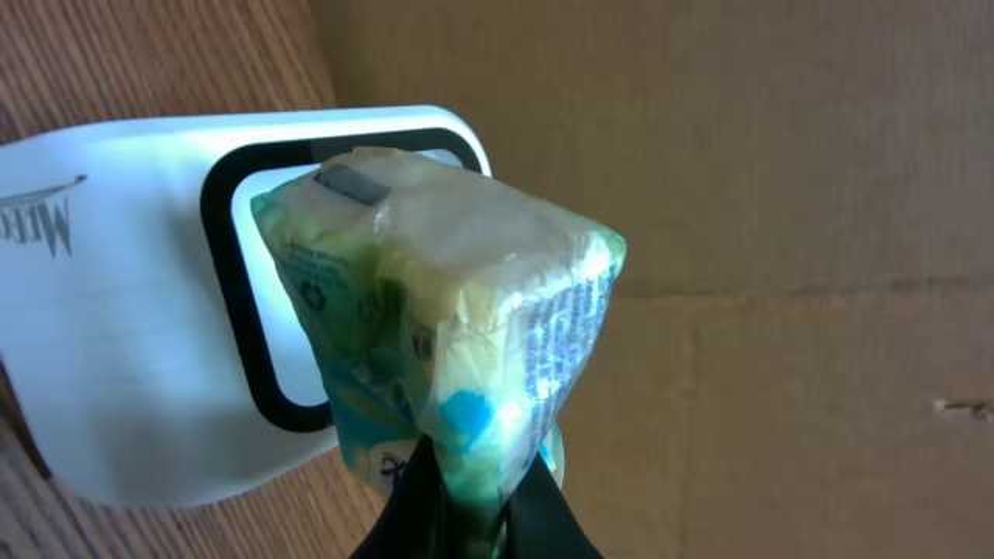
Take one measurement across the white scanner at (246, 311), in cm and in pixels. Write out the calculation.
Actual size: about 8.8 cm
Opposite edges: (237, 116), (255, 485)
Size in pixels = sqrt((255 - 237)^2 + (485 - 116)^2) = 369 px
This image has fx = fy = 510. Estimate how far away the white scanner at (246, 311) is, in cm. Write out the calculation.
Depth = focal length * actual size / size in pixels = 510 * 8.8 / 369 = 12.2 cm
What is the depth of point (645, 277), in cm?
21.1
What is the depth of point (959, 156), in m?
0.150
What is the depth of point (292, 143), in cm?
12.4
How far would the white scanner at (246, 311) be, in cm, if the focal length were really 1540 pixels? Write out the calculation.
Depth = focal length * actual size / size in pixels = 1540 * 8.8 / 369 = 36.7 cm
